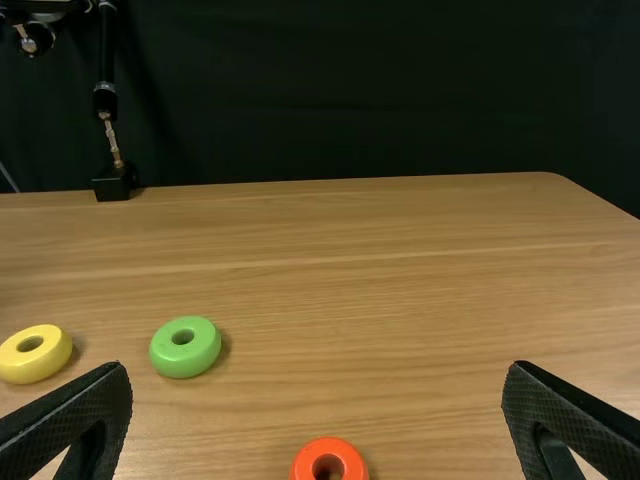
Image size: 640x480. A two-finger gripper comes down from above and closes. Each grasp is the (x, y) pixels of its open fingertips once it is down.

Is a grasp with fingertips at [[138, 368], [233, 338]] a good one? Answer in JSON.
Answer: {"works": true}

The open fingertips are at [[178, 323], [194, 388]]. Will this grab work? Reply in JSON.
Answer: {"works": true}

